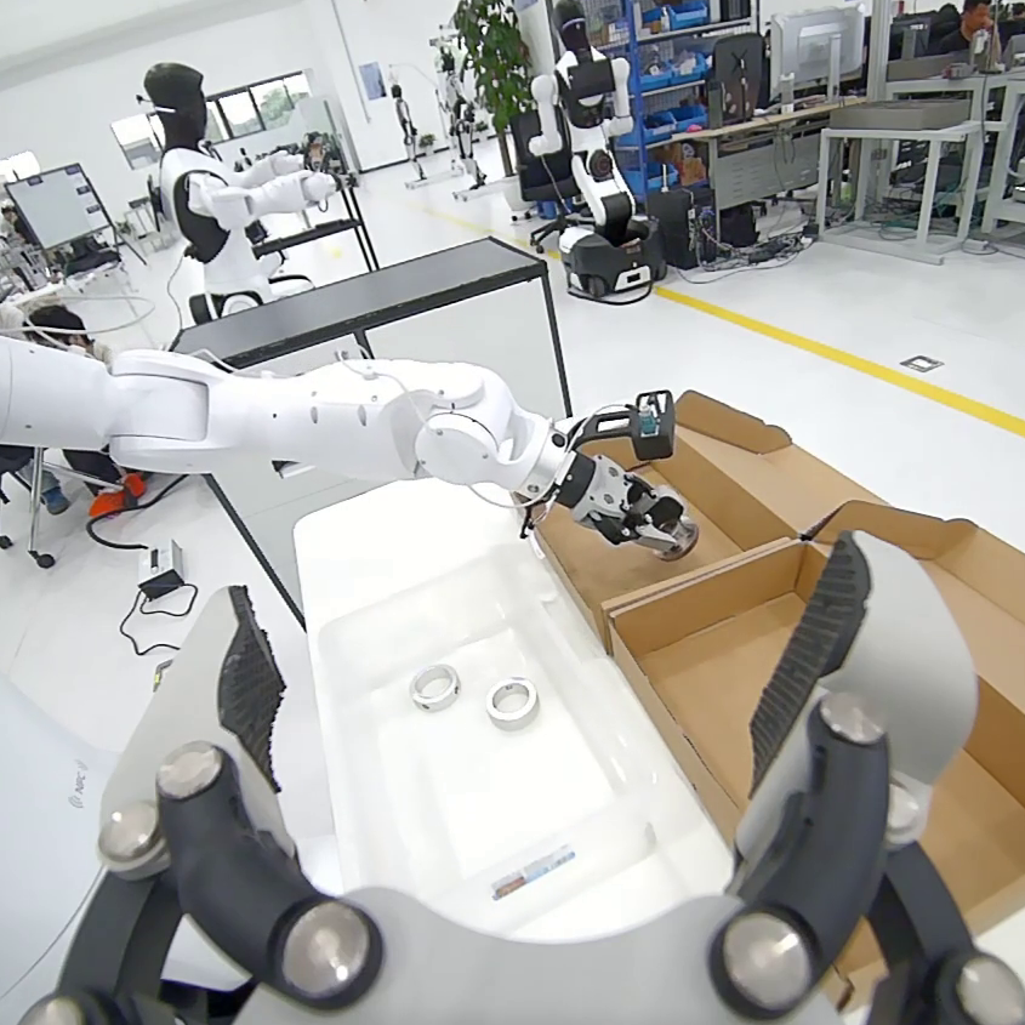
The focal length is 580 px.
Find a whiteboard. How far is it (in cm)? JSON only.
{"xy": [62, 206], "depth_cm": 405.6}
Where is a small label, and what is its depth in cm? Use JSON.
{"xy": [552, 860], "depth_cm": 44.3}
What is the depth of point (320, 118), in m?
5.313
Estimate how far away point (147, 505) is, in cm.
255.6
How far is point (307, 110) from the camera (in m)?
5.262
